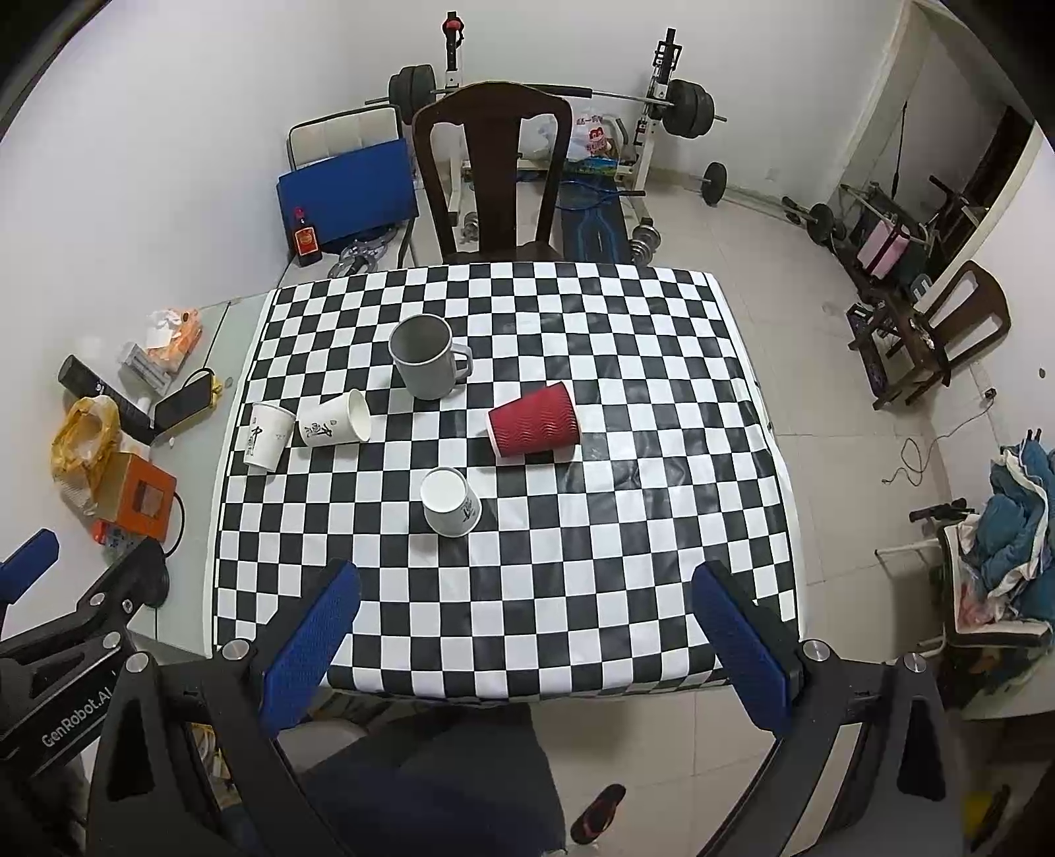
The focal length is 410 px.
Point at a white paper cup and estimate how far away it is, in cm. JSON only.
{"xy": [338, 420], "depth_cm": 50.4}
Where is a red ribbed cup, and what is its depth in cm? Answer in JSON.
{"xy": [540, 420], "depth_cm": 50.2}
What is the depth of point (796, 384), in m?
1.532
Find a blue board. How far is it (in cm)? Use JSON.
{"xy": [353, 192], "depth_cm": 93.1}
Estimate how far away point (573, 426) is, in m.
0.504
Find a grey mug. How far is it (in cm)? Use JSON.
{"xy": [422, 349], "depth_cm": 55.2}
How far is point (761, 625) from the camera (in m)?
0.075
